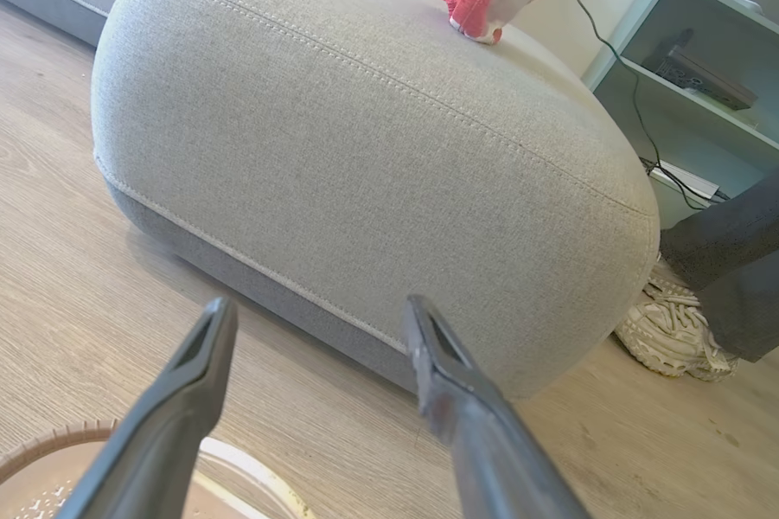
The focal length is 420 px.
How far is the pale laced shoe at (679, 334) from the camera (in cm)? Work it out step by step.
Physical span ~ 14.6 cm
Edge pixels: (649, 369), (700, 312)
Span in pixels = sqrt((700 - 649)**2 + (369 - 312)**2) = 76 px
Depth = focal length * physical span / span in pixels = 420 * 14.6 / 76 = 80.7 cm
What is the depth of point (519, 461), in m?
0.06
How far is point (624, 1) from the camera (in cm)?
129.3
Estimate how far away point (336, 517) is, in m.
0.40
